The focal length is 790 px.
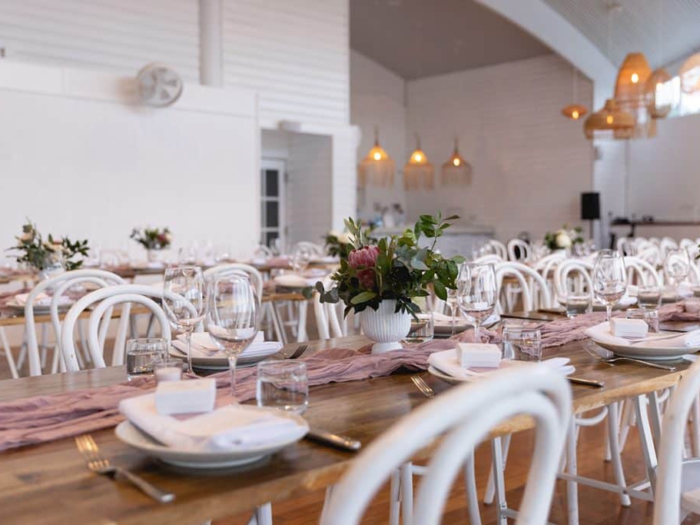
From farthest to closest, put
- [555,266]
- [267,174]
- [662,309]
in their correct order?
[267,174] → [555,266] → [662,309]

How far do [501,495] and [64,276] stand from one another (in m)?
1.81

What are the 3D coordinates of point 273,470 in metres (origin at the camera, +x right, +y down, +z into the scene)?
(-0.11, 0.30, 1.14)

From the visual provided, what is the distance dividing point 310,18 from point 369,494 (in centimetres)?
1051

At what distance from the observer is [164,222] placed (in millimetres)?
8973

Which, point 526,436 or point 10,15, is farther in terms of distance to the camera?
point 10,15

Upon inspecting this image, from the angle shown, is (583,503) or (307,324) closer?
(583,503)

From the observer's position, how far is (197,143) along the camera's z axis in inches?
364

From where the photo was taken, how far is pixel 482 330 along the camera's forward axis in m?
2.21

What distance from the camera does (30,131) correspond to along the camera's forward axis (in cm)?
783

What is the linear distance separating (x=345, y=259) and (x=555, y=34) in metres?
10.6

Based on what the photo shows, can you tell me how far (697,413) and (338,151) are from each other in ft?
27.5

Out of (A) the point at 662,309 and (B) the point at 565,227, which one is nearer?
(A) the point at 662,309

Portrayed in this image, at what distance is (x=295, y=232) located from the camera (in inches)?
461

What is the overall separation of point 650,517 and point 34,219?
6.67 m

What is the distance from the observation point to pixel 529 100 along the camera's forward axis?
44.0 ft

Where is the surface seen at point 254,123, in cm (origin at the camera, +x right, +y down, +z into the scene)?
(-119, -173, 984)

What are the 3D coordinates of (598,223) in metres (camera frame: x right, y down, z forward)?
(3.99, -0.63, 12.75)

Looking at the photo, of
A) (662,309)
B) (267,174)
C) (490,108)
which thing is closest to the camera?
(662,309)

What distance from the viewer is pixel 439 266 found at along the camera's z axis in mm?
1995

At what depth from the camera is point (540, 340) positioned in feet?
6.08

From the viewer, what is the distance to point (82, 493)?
3.43 feet

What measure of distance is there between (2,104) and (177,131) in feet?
6.48
